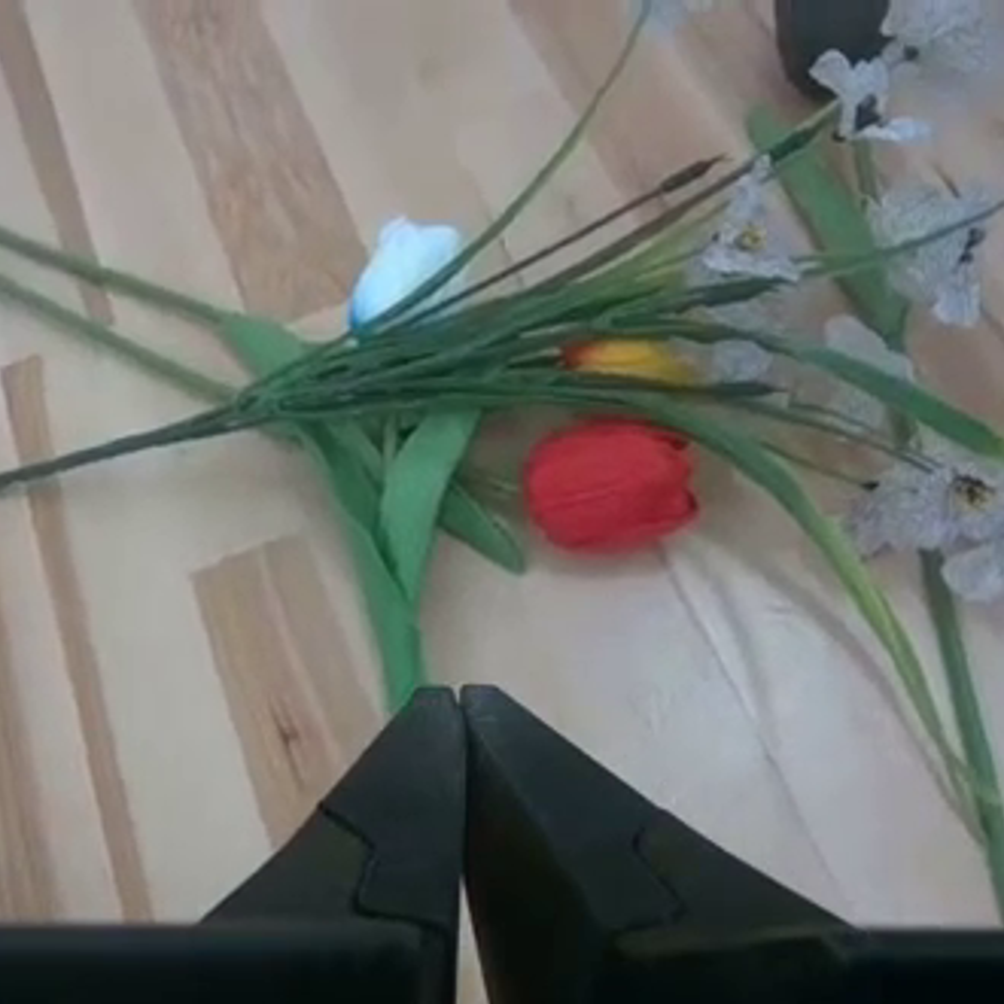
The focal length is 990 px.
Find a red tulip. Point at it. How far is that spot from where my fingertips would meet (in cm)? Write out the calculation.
Where the fingertips would meet: pixel (457, 720), depth ≈ 10.9 cm
Red tulip: pixel (606, 476), depth ≈ 26.5 cm
Ahead = object depth − fingertip depth = 26.5 − 10.9 = 15.6 cm
Right of the fingertips ≈ 5.5 cm
Down from the fingertips ≈ -3.9 cm
Distance = √(ahead² + right² + down²) = √(15.6² + 5.5² + (-3.9)²) = 17.0 cm
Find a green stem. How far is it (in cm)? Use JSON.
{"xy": [990, 810], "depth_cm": 24.8}
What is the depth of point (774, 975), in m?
0.041
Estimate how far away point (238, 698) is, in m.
0.289
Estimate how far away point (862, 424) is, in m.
0.259
